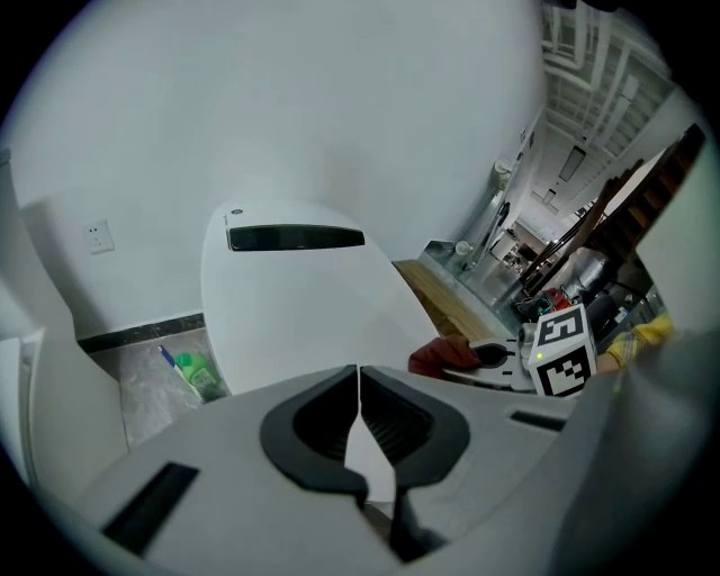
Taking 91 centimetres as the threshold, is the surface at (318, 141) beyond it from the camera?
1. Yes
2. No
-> 2
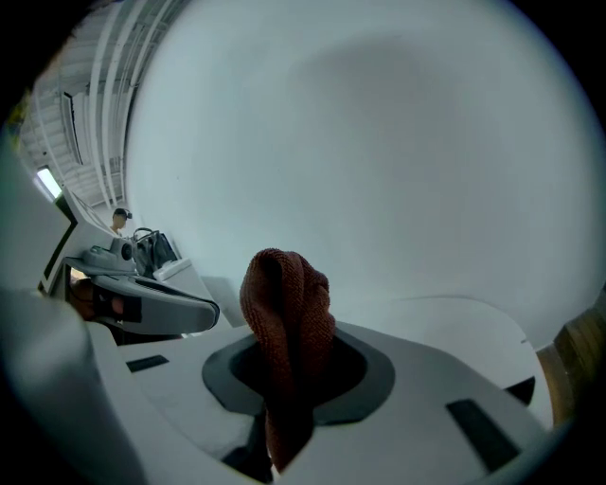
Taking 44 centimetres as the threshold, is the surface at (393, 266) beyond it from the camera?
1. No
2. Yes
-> 1
